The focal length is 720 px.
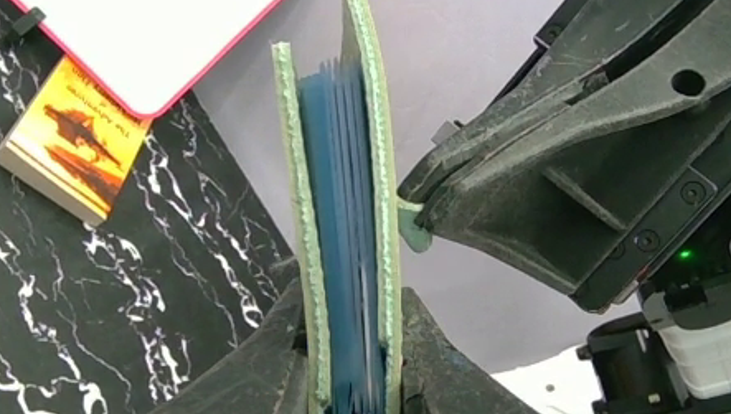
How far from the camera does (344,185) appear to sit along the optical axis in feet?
0.343

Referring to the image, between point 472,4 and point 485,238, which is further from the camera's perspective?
point 472,4

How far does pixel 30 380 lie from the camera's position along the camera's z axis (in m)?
0.545

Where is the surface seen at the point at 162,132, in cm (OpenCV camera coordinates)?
(-22.4, -8.2, 78.9)

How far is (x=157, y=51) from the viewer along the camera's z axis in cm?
71.8

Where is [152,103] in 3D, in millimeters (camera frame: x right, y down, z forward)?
(-215, -105, 723)

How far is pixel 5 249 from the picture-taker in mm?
578

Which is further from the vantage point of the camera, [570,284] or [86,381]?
[86,381]

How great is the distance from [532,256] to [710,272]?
0.555 feet

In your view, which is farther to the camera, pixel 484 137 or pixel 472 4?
pixel 472 4

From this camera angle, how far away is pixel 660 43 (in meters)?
0.188

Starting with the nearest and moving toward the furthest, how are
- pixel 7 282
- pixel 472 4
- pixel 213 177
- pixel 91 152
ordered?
1. pixel 7 282
2. pixel 91 152
3. pixel 472 4
4. pixel 213 177

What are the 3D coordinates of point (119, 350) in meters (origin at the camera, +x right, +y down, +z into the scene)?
(-0.213, 0.125, 0.619)

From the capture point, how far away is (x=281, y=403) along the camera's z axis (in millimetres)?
86

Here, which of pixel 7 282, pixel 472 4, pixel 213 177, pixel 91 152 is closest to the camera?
pixel 7 282

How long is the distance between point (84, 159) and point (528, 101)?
0.576 meters

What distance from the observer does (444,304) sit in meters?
0.862

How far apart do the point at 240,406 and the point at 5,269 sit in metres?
0.559

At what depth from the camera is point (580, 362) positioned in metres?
0.550

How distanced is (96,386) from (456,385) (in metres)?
0.561

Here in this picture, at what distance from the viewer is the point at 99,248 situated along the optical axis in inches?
25.64

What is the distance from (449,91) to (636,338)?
35.9 cm

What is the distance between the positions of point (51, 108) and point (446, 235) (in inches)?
23.43
